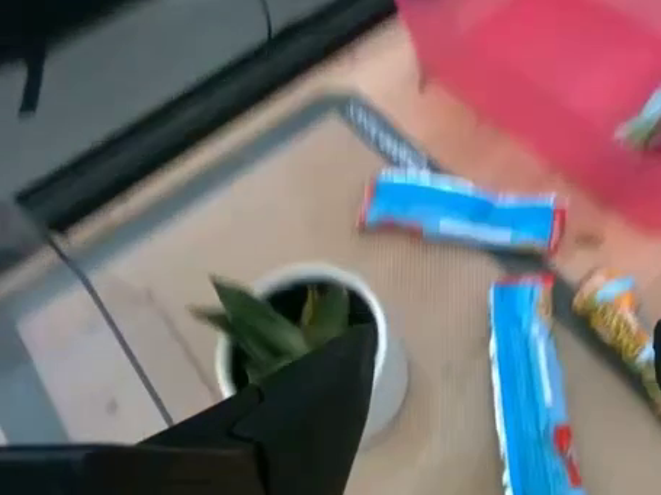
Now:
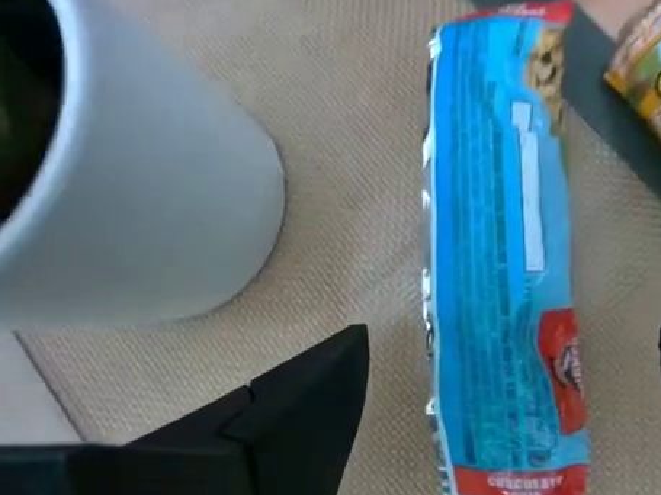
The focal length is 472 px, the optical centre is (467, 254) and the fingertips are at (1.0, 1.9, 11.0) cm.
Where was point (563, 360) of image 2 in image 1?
[567, 451]
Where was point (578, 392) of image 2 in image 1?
[576, 467]
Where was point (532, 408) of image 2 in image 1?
[555, 476]
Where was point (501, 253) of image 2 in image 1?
[533, 400]
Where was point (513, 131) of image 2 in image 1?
[533, 338]
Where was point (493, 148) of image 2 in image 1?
[524, 347]
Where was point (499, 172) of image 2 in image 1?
[528, 359]
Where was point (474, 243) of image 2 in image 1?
[520, 395]
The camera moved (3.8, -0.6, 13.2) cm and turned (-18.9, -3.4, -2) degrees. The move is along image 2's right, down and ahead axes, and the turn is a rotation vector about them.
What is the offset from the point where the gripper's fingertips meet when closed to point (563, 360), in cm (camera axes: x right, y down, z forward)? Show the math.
In image 1: (567, 451)
Lens distortion: small
Without the rotation = (567, 451) rotated by (18.9, 3.4, 2) degrees = (584, 290)
Disparity in y = 290 - 360 = -70 px
Pixels from centre = 290 - 254 = 36 px
Depth = (focal length * move down - pixels from centre * move ahead) / disparity = (472 * (-0.6) - 36 * 13.2) / (-70) = (-283.2 - 475.2) / (-70) = -758.4 / (-70) = 10.8 cm
Right of the camera = (x - centre x) * depth / focal length = (563 - 467) * 10.8 / 472 = 2.2 cm
Down from the camera = (y - centre y) * depth / focal length = (360 - 254) * 10.8 / 472 = 2.4 cm
From the fingertips = (right, down, depth) - fingertips = (2.2, 2.4, 10.8) - (1.0, 1.9, 11.0) = (1.2, 0.5, -0.2) cm
Would closing now pinch that exact spot? yes
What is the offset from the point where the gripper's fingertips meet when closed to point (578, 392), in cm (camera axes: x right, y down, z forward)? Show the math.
In image 1: (576, 467)
Lens distortion: small
Without the rotation = (576, 467) rotated by (18.9, 3.4, 2) degrees = (591, 304)
Disparity in y = 304 - 392 = -88 px
Pixels from centre = 304 - 254 = 50 px
Depth = (focal length * move down - pixels from centre * move ahead) / disparity = (472 * (-0.6) - 50 * 13.2) / (-88) = (-283.2 - 660) / (-88) = -943.2 / (-88) = 10.7 cm
Right of the camera = (x - centre x) * depth / focal length = (578 - 467) * 10.7 / 472 = 2.5 cm
Down from the camera = (y - centre y) * depth / focal length = (392 - 254) * 10.7 / 472 = 3.1 cm
From the fingertips = (right, down, depth) - fingertips = (2.5, 3.1, 10.7) - (1.0, 1.9, 11.0) = (1.5, 1.2, -0.3) cm
Would closing now pinch that exact spot? maybe
